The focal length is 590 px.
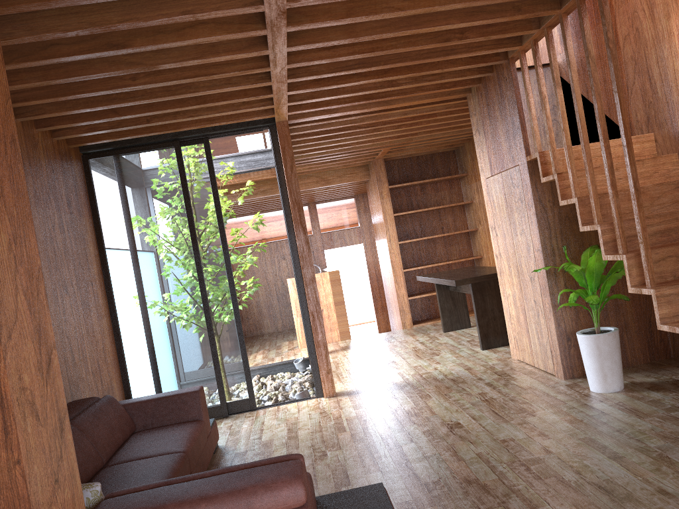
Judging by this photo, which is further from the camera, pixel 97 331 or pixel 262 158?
pixel 262 158

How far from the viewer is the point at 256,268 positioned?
10.1 meters

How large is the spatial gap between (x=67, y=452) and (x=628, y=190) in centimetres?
329

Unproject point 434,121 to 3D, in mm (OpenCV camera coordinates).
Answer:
(876, -1397, 6024)

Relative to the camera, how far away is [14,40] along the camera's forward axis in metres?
2.52

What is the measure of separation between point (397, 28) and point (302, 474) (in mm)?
2462

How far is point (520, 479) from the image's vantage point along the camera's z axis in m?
2.67

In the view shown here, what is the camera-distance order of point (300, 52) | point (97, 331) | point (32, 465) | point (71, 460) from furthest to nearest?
point (97, 331)
point (300, 52)
point (71, 460)
point (32, 465)

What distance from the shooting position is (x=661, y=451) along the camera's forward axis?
2.70 metres

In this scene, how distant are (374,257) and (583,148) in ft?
23.0

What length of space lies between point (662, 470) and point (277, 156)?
3.50 m

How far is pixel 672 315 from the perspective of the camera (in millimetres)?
2927

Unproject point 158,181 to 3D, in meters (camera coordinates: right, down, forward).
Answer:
(-1.53, -0.62, 4.73)

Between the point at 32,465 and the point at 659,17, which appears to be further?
the point at 659,17

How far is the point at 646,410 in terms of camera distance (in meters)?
3.26

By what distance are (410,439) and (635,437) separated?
120 cm

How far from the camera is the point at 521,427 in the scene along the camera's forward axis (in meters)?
3.33

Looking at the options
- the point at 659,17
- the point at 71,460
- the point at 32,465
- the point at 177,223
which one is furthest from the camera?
the point at 177,223

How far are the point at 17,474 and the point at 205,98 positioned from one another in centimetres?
313

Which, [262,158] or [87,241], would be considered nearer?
[87,241]

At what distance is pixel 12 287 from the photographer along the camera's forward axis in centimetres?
134

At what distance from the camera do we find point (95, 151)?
15.4 ft

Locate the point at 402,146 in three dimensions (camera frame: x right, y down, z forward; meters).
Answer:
(0.65, -1.35, 7.10)
